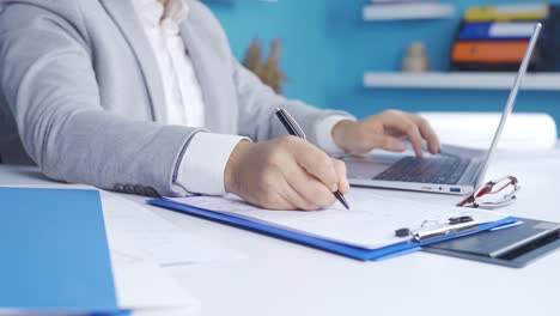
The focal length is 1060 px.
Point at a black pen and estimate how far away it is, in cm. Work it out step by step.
Position in the image: (302, 135)
Opposite edges: (278, 108), (348, 208)
Span in pixels = √((348 - 278)² + (208 - 108)²) = 122 px
True span ≈ 11.1 cm
Distance from the camera = focal length · true span / span in pixels = 1060 · 11.1 / 122 = 96.4 cm
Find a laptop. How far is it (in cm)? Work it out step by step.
Position in the image: (437, 166)
Opposite edges: (358, 186), (540, 30)
Span in pixels = √((540 - 358)² + (186 - 30)²) = 240 px
True span ≈ 25.8 cm
Distance from the camera = focal length · true span / span in pixels = 1060 · 25.8 / 240 = 114.0 cm
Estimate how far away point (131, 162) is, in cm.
96.1
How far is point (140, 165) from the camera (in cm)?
95.3
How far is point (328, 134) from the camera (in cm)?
129.9
